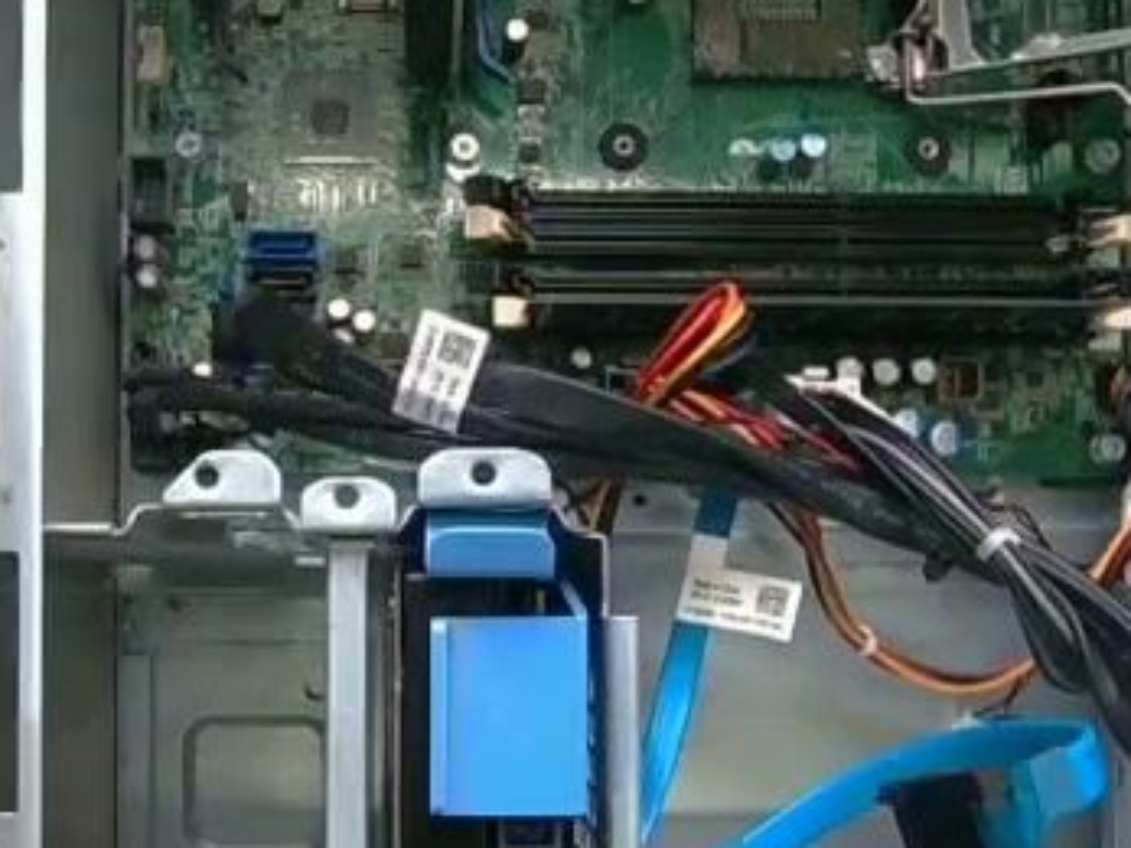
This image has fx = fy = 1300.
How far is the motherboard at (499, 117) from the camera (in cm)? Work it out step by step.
True size ≈ 24.3 cm
Endpoints: (129, 113), (1126, 124)
Apparent size = √((1126 - 129)² + (124 - 113)²) = 997 px
Depth = focal length · true size / apparent size = 1300 · 24.3 / 997 = 31.7 cm
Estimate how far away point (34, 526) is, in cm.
15.8
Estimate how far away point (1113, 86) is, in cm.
29.7
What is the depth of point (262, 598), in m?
0.322
